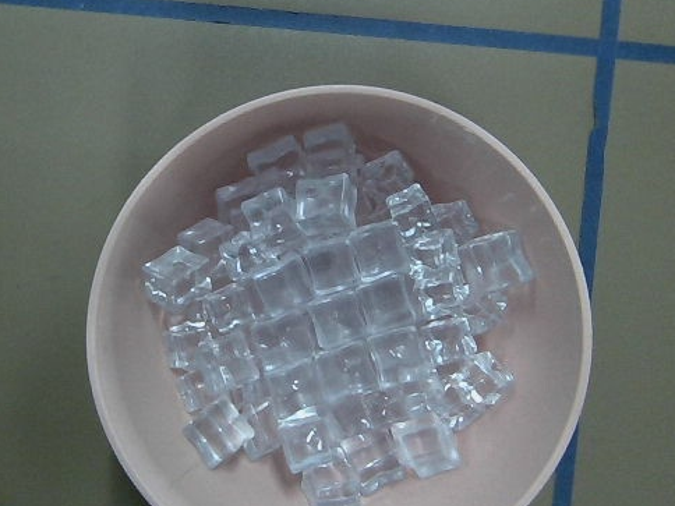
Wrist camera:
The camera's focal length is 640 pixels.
Exceeds 0.58 inches in width: the ice at 216,431? -> yes
Give the depth of the ice at 216,431 relative to the camera. Use inches. -> 12.2
